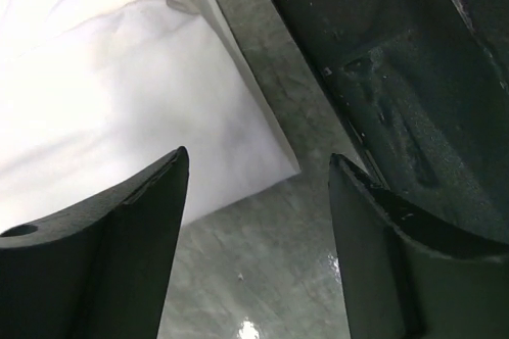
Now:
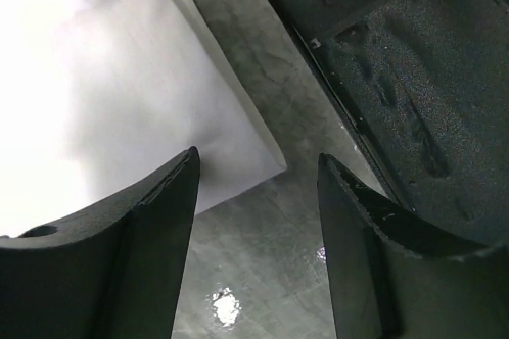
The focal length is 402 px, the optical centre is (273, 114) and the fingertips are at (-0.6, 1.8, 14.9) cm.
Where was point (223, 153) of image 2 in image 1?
[247, 155]
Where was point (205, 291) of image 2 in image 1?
[227, 276]
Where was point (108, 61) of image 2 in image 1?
[164, 79]
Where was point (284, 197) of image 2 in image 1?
[297, 197]
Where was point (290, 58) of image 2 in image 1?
[307, 83]
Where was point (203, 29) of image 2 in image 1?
[239, 56]
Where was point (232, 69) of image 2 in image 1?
[260, 89]
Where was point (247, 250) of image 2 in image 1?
[265, 242]
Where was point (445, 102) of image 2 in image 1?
[433, 123]
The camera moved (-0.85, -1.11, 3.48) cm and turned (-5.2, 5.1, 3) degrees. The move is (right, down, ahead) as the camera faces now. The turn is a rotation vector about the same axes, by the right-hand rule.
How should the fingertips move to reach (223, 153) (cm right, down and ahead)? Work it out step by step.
Match in image 1: (247, 155)
Lens distortion: small
Corrected for the turn = (247, 155) rotated by (5.2, -5.1, -3) degrees = (212, 121)
Disparity in y = 121 - 153 = -32 px
Pixels from centre = 121 - 114 = 7 px
Depth = (focal length × move down - pixels from centre × move ahead) / disparity = (402 × (-1.11) - 7 × 3.48) / (-32) = (-446.22 - 24.36) / (-32) = -470.58 / (-32) = 14.7 cm
Right of the camera = (x - centre x) × depth / focal length = (223 - 273) × 14.7 / 402 = -1.8 cm
Down from the camera = (y - centre y) × depth / focal length = (153 - 114) × 14.7 / 402 = 1.4 cm
Offset = (right, down, depth) - fingertips = (-1.8, 1.4, 14.7) - (-0.6, 1.8, 14.9) = (-1.2, -0.4, -0.2) cm
Would the fingertips close on that exact spot? yes
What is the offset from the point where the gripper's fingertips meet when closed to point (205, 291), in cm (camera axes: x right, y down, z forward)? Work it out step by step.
Match in image 1: (227, 276)
Lens distortion: small
Corrected for the turn = (227, 276) rotated by (5.2, -5.1, -3) degrees = (200, 240)
Disparity in y = 240 - 291 = -51 px
Pixels from centre = 240 - 114 = 126 px
Depth = (focal length × move down - pixels from centre × move ahead) / disparity = (402 × (-1.11) - 126 × 3.48) / (-51) = (-446.22 - 438.48) / (-51) = -884.7 / (-51) = 17.3 cm
Right of the camera = (x - centre x) × depth / focal length = (205 - 273) × 17.3 / 402 = -2.9 cm
Down from the camera = (y - centre y) × depth / focal length = (291 - 114) × 17.3 / 402 = 7.6 cm
Offset = (right, down, depth) - fingertips = (-2.9, 7.6, 17.3) - (-0.6, 1.8, 14.9) = (-2.3, 5.8, 2.4) cm
Would the fingertips close on that exact spot? no
